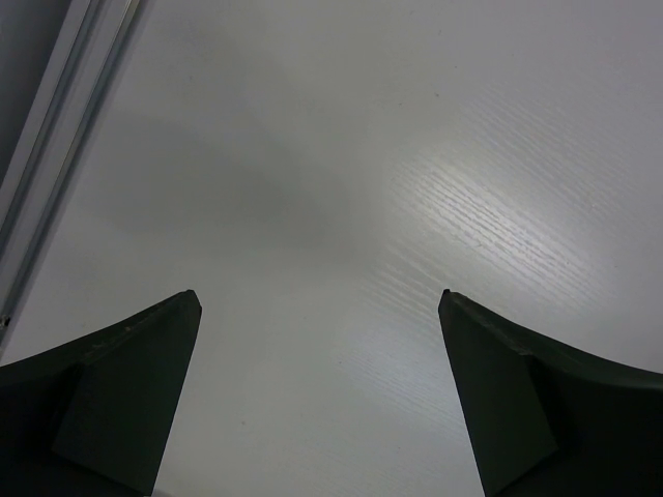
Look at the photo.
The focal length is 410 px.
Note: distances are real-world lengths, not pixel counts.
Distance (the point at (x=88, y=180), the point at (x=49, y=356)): 196mm
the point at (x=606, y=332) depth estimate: 269mm
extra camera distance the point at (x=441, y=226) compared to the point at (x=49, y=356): 165mm
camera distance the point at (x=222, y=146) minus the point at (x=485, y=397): 138mm
